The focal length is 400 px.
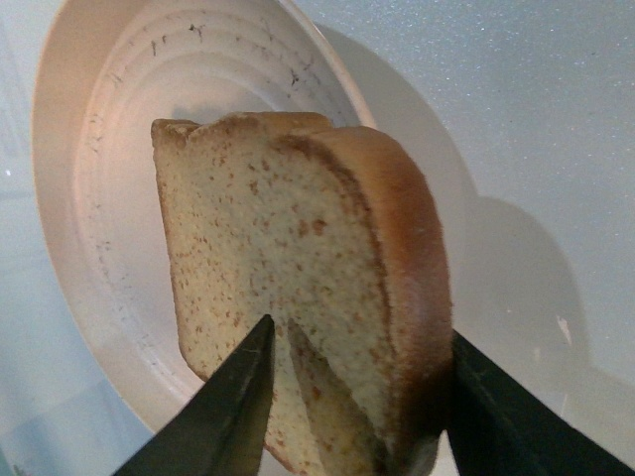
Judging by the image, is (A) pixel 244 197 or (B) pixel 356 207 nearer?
(B) pixel 356 207

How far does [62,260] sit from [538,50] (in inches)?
9.97

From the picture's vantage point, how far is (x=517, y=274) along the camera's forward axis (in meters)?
0.13

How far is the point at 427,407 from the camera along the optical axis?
0.08m

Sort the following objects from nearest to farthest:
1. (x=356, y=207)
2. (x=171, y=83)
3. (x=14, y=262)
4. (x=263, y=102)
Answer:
(x=356, y=207) < (x=263, y=102) < (x=171, y=83) < (x=14, y=262)

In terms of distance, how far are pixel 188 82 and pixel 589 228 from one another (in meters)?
0.17

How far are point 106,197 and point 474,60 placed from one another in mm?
201

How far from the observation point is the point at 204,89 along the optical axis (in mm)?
173

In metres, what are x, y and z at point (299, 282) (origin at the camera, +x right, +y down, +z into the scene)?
(-0.004, 0.010, 0.096)

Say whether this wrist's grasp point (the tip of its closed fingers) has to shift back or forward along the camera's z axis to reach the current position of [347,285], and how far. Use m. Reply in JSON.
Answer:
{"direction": "back", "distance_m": 0.021}

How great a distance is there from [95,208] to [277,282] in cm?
17.4

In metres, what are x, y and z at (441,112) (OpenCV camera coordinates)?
(0.041, -0.043, 0.131)

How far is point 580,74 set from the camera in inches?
4.26

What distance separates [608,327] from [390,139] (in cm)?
9.3

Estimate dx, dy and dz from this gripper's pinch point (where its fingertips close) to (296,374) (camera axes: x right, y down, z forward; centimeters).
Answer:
(-1.4, 1.3, 0.6)

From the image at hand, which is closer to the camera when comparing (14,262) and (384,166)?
(384,166)

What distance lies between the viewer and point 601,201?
0.368 ft

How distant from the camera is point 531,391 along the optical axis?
134mm

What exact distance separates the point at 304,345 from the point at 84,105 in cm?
18.6

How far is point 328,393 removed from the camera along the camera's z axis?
95 mm

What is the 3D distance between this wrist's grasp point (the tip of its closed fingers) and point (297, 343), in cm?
1.4

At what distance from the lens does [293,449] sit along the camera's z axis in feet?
0.39

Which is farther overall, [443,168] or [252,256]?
[443,168]

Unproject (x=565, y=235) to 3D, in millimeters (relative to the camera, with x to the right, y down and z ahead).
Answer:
(75, -2, 119)

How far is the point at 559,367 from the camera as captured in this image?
0.13 meters

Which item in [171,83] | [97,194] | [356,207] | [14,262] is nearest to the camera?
[356,207]

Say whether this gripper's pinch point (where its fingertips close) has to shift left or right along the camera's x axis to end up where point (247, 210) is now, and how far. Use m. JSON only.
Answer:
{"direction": "left", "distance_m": 0.027}
